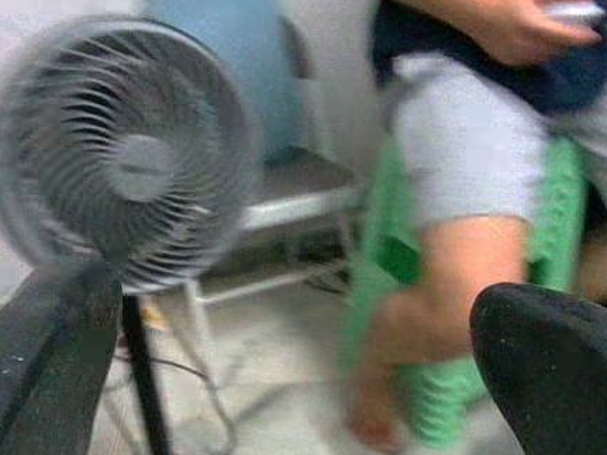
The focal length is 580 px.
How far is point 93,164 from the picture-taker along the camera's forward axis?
19.46 inches

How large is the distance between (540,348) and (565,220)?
972 mm

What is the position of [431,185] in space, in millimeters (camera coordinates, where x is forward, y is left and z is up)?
(757, -165, 54)

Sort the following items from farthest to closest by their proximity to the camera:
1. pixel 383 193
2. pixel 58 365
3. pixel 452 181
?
pixel 383 193 → pixel 452 181 → pixel 58 365

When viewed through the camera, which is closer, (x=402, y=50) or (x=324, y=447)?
(x=402, y=50)

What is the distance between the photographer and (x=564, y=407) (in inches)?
3.10

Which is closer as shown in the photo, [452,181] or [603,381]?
[603,381]

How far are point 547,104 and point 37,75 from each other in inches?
26.36

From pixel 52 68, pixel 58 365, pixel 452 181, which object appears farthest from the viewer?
pixel 452 181

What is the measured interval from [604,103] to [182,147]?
0.686 m

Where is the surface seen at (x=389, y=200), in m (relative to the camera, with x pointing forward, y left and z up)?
(0.966, -0.141, 0.043)

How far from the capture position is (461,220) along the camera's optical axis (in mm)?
723

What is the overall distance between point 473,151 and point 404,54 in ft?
0.641

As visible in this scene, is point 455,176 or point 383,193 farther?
point 383,193

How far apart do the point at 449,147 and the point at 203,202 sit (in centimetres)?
36.8

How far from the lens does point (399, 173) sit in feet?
3.053

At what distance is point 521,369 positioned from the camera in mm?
89

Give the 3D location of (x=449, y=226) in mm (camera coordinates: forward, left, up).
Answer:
(726, -181, 1)

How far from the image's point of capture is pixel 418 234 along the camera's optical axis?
0.761m

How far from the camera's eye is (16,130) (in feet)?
1.504

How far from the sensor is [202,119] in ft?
1.736

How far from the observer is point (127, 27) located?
48.5 cm

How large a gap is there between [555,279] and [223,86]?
2.428 ft
